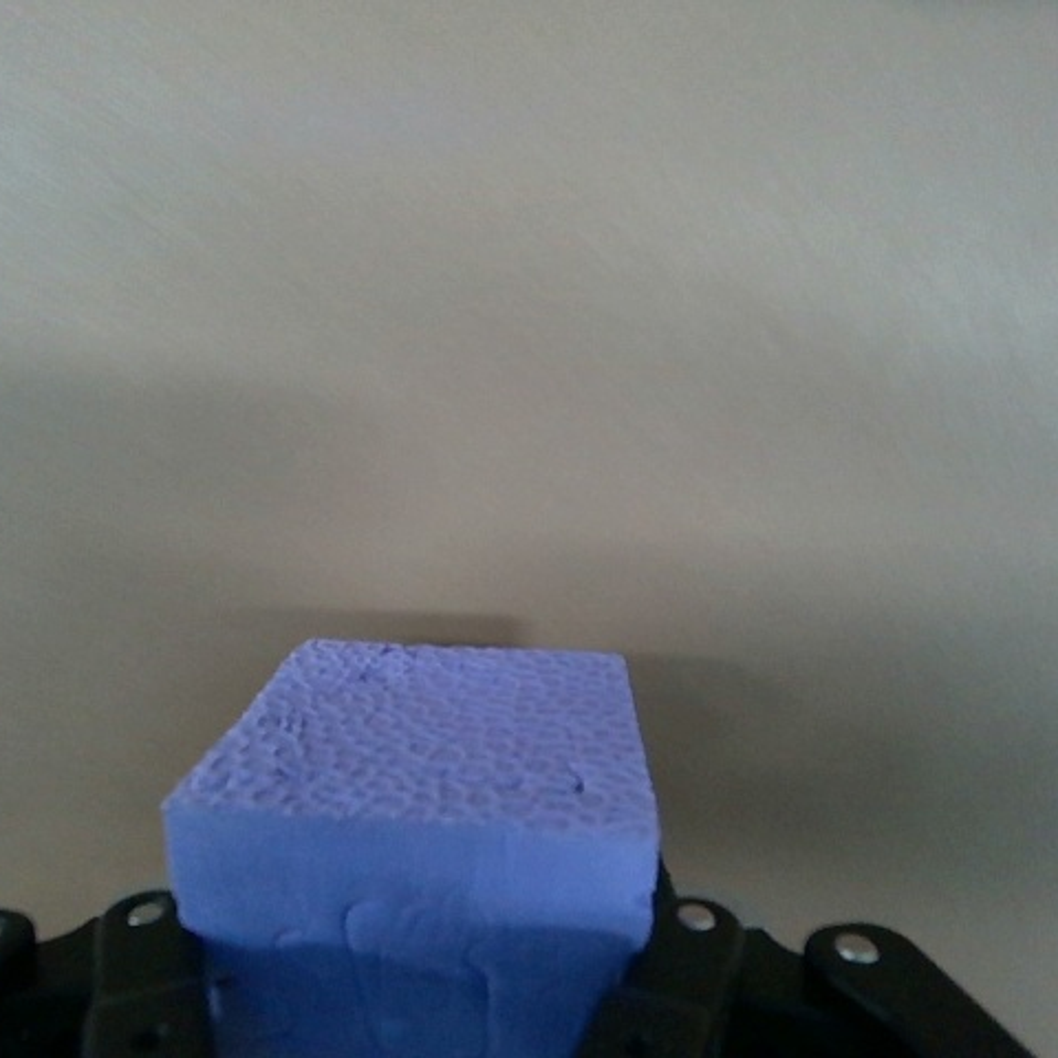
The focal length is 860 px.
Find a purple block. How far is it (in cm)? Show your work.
Position in the image: (415, 843)
Edges: (168, 849), (657, 849)
Span in the image = 657 - 168 = 489 px
Real span: about 5.6 cm
Distance from the camera = focal length * real span / span in the image = 860 * 5.6 / 489 = 9.8 cm
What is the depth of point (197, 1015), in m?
0.087
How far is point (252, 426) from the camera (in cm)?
18.1
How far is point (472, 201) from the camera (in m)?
0.175
